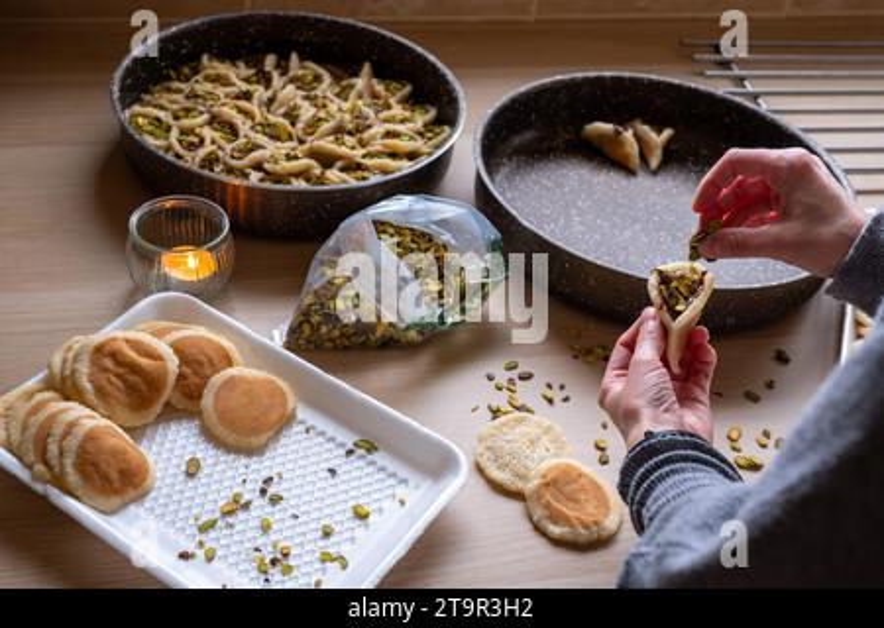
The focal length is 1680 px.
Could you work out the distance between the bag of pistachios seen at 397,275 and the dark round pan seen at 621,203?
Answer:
0.8 feet
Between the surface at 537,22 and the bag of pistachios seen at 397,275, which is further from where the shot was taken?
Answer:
the surface at 537,22
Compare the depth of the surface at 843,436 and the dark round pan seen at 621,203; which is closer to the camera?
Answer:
the surface at 843,436
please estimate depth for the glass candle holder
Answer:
4.0 feet
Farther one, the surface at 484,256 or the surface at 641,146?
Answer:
the surface at 641,146
